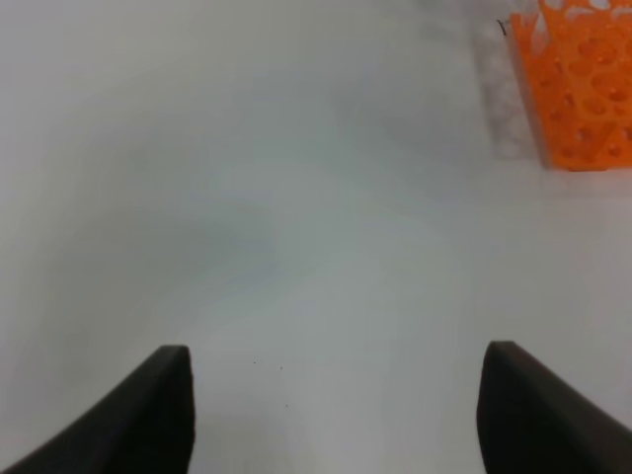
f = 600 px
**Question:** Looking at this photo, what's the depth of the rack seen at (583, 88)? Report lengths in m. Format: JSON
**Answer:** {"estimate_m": 0.416}

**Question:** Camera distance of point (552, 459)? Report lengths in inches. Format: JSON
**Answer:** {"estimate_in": 4.1}

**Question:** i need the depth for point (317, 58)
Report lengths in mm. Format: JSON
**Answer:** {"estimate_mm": 503}

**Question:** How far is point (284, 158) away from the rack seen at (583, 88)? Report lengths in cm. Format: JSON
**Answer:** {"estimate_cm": 21.4}

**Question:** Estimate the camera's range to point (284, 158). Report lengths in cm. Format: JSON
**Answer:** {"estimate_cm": 44.8}

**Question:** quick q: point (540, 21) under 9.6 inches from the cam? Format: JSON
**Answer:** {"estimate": false}

